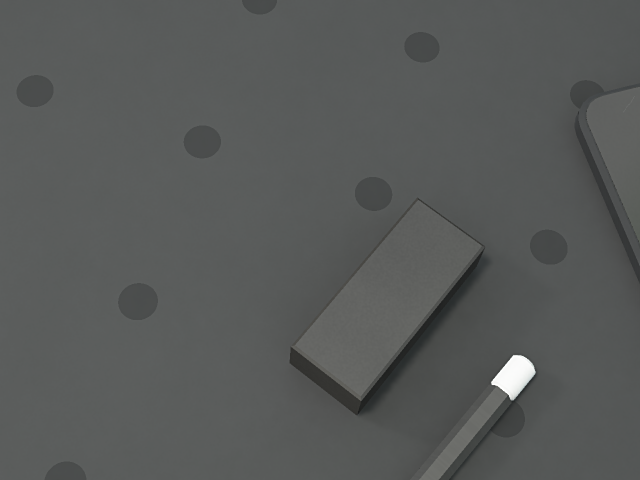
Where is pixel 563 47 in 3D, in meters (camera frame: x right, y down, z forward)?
(0.078, -0.062, 0.382)

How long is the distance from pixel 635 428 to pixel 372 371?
78 mm

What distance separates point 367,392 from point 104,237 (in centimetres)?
9.2

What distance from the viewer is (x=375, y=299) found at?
1.074 feet

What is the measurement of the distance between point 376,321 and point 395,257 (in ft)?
0.065

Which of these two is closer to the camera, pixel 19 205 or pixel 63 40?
pixel 19 205

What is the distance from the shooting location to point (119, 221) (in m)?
0.351

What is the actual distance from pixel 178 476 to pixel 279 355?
4.4cm

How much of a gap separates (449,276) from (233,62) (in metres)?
0.101

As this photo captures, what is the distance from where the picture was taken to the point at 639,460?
0.330 m

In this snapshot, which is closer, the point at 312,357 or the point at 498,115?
the point at 312,357

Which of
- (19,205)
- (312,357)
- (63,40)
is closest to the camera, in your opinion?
(312,357)

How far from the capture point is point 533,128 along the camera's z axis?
370mm

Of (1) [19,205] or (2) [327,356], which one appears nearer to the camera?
(2) [327,356]

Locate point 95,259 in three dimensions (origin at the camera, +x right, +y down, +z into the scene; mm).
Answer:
(-65, 6, 346)

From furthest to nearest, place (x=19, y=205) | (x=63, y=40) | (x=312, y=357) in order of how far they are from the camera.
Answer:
(x=63, y=40) → (x=19, y=205) → (x=312, y=357)

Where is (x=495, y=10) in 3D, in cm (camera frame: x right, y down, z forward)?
(5.7, -7.5, 38.6)

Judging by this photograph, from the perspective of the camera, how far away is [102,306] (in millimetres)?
341

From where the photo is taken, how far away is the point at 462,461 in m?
0.323

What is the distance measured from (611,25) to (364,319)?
138mm

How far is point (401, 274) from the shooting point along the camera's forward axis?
1.084 feet

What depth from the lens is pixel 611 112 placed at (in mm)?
364

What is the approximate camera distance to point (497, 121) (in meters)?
0.370
